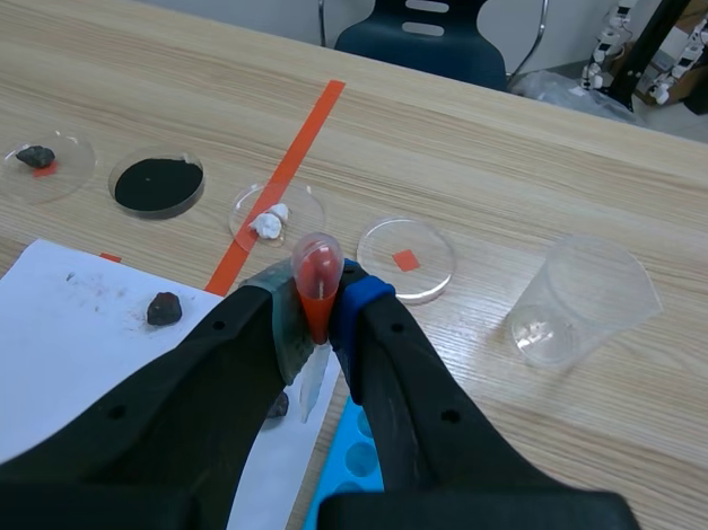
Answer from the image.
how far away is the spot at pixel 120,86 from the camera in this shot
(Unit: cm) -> 51.5
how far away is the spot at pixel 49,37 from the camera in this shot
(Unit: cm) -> 55.5
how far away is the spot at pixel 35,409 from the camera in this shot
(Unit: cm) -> 32.1
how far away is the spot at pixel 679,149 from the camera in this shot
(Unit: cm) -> 51.7
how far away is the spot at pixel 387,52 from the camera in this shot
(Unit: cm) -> 106.6
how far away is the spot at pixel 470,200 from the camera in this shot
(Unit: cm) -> 45.5
